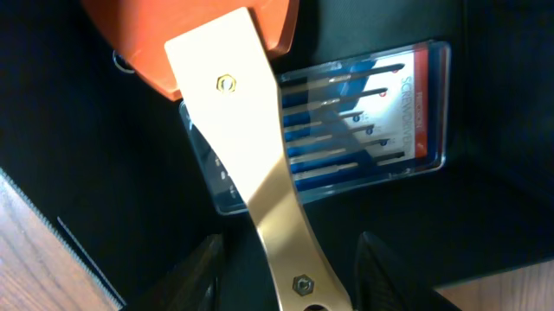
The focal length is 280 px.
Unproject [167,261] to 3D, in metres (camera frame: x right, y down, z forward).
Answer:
(-0.051, 0.051, 0.133)

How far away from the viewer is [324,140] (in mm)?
155

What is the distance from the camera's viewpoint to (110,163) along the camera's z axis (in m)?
0.115

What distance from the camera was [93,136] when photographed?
0.361 feet

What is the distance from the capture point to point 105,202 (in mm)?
106

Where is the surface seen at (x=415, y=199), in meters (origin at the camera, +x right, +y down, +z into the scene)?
(0.077, 0.025, 0.153)

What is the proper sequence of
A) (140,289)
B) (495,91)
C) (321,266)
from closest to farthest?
(321,266) → (140,289) → (495,91)

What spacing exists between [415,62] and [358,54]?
29 mm

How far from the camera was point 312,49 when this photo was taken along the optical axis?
140 mm

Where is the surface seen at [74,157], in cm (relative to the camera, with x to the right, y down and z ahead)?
(-7.0, 0.1, 9.8)

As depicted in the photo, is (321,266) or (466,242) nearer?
(321,266)

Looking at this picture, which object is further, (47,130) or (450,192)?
(450,192)

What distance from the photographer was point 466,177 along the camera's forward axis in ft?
0.513

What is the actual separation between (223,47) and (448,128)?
13.9cm

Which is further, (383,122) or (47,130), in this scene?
(383,122)

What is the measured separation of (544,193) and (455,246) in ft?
0.153

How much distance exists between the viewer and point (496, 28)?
124 mm

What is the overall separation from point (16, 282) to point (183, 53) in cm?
23.1

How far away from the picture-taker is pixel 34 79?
0.091 m

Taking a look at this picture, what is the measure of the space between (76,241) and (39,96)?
4.9 cm

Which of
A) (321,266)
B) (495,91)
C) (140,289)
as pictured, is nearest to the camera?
(321,266)

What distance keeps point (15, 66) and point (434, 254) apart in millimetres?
169

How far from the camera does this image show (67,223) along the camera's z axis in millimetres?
88
